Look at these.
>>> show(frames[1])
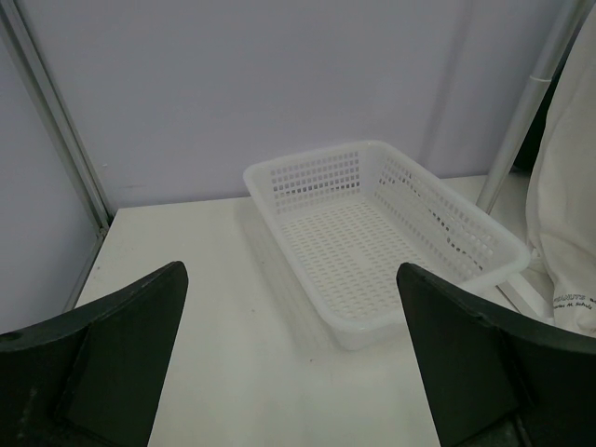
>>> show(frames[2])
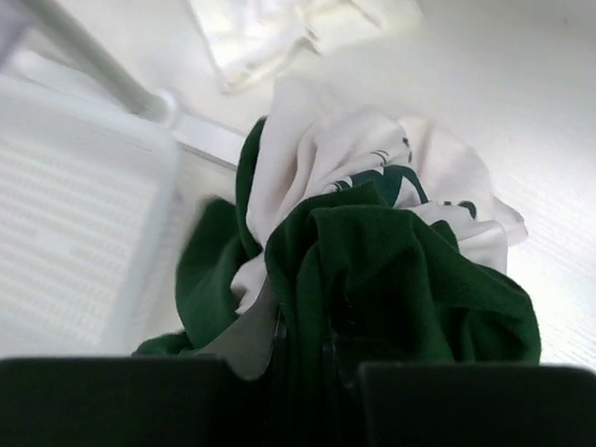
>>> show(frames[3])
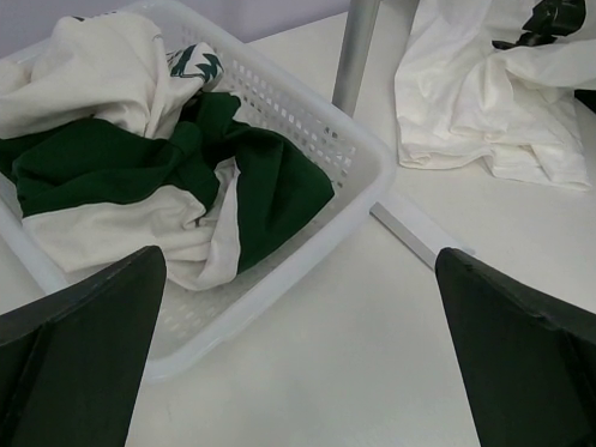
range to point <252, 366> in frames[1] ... 42.1 centimeters.
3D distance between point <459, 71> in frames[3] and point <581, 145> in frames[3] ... 16.8 centimeters.
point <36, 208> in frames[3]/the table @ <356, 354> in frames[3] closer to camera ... Point <36, 208> in frames[3].
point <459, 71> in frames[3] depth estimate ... 57.7 centimeters.
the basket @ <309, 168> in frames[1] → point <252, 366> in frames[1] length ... 33.4 centimeters.
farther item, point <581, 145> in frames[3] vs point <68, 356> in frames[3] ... Point <581, 145> in frames[3].
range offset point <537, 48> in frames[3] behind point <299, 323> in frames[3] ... 12.2 centimeters.
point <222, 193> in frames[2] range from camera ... 41.7 centimeters.
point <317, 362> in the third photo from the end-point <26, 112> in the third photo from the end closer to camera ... Point <317, 362> in the third photo from the end.
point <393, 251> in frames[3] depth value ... 44.9 centimeters.
